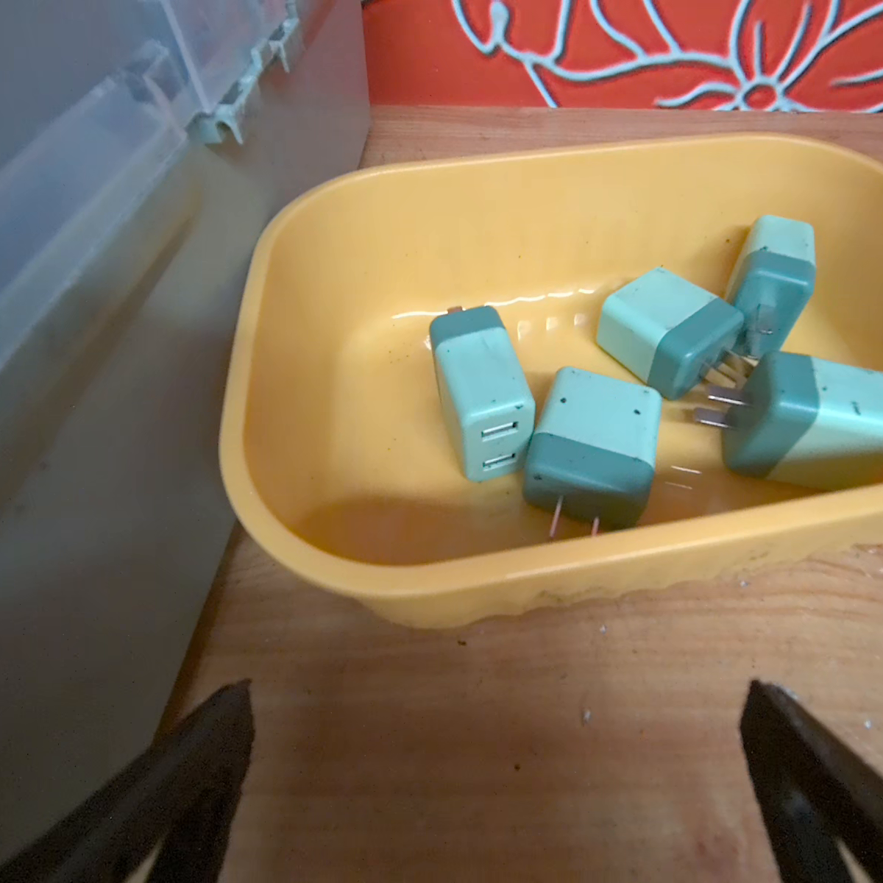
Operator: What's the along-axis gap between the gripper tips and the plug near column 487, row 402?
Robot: around 8.3 cm
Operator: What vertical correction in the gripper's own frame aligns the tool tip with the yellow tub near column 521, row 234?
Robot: up by 6.0 cm
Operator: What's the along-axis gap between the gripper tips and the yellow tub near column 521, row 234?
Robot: around 17.4 cm
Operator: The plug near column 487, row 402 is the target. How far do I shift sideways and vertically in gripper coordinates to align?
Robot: left by 0.2 cm; up by 2.3 cm
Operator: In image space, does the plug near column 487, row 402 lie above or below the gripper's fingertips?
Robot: above
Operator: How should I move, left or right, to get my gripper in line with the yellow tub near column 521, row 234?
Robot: right
